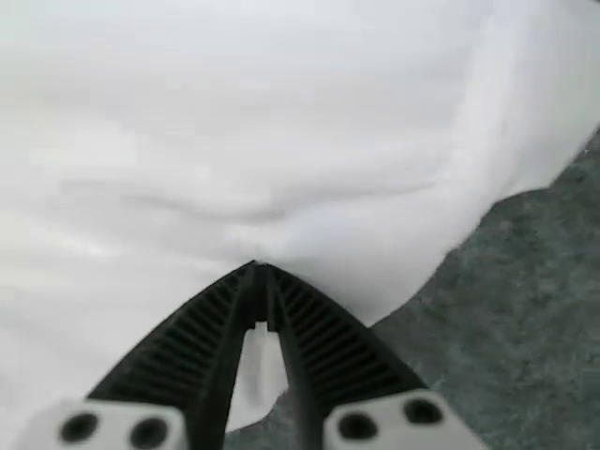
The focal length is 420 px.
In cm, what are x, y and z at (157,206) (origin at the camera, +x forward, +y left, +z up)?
(11.7, 3.7, 0.3)

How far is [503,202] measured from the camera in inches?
4.49

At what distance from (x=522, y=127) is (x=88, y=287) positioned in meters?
0.127

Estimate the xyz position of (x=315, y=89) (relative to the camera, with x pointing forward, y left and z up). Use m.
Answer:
(0.103, -0.005, 0.031)

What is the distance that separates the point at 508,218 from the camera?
0.381ft

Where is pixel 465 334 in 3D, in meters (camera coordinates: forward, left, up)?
(0.131, -0.052, -0.035)

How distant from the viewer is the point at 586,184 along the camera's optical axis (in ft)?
0.369

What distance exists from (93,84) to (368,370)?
0.301 feet

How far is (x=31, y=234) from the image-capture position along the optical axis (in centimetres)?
12.1

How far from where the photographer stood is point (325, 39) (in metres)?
0.099

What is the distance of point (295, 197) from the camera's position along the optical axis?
0.114m

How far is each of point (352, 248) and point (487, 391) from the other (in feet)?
0.232

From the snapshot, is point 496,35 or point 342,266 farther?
point 342,266

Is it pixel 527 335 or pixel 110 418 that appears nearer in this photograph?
pixel 110 418

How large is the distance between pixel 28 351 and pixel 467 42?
0.506ft

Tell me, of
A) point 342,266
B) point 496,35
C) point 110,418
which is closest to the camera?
point 110,418

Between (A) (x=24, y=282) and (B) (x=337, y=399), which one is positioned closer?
(B) (x=337, y=399)

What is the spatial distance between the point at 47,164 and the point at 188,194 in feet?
0.124

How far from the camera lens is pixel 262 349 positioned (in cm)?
13.3

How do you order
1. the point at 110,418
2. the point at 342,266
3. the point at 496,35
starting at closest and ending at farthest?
1. the point at 110,418
2. the point at 496,35
3. the point at 342,266

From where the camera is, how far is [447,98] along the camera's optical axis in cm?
10.4

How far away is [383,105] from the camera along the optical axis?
10.5 centimetres

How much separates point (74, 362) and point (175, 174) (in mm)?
74
